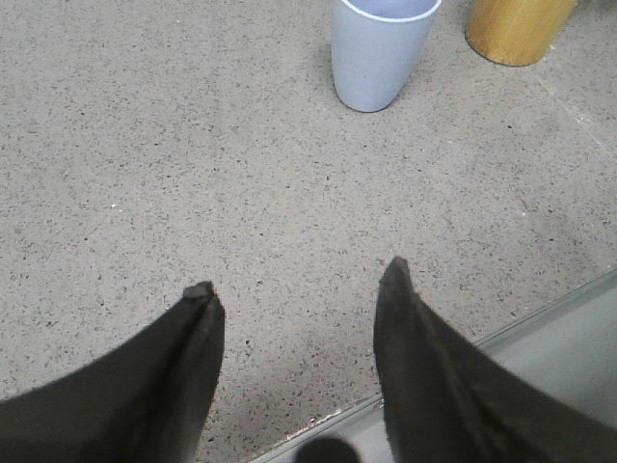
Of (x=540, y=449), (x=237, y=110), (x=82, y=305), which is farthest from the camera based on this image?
(x=237, y=110)

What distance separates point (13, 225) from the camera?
343mm

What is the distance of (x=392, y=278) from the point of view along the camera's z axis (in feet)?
0.38

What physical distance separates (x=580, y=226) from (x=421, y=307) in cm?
32.9

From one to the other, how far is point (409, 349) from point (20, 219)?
0.34 metres

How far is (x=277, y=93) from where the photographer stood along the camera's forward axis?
0.42 meters

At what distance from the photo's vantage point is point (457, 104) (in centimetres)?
42.9

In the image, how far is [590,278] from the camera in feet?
1.14

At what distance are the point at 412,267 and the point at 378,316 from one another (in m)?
0.23

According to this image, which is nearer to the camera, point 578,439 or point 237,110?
point 578,439

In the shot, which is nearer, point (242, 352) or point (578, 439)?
point (578, 439)

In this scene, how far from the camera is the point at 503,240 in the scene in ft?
1.18

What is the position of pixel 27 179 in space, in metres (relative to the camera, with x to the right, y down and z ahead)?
(-0.215, -0.023, 0.363)

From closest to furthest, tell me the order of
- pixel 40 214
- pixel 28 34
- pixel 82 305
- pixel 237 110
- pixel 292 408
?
pixel 292 408 → pixel 82 305 → pixel 40 214 → pixel 237 110 → pixel 28 34

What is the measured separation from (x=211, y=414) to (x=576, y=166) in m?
0.34

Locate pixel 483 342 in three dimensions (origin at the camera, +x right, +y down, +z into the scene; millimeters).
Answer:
(117, 89, 319)

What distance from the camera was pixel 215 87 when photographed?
0.42 meters

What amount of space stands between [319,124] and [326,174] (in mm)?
52

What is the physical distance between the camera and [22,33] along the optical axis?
0.45 m

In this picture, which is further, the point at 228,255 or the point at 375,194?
the point at 375,194

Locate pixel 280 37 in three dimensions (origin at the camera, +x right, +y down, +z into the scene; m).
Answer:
(-0.029, -0.168, 0.462)

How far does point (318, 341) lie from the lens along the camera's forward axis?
0.31 m

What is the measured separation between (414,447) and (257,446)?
8.48 inches
